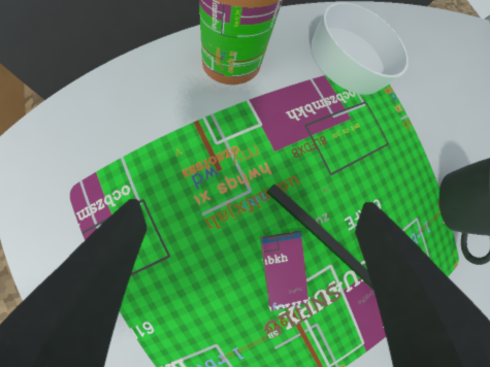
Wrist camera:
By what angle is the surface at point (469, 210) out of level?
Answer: 86°
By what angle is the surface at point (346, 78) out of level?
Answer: 86°
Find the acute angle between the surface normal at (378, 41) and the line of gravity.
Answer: 85°
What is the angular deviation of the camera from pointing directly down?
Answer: 11°
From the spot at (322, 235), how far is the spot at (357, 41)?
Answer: 26.2 centimetres
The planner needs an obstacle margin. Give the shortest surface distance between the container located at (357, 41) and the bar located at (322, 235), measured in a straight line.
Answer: 14.5 centimetres
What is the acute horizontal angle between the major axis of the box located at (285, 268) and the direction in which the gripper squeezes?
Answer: 82°
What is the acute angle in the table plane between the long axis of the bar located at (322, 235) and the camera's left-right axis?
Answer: 41°
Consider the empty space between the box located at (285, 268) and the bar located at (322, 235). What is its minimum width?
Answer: 0.7 centimetres
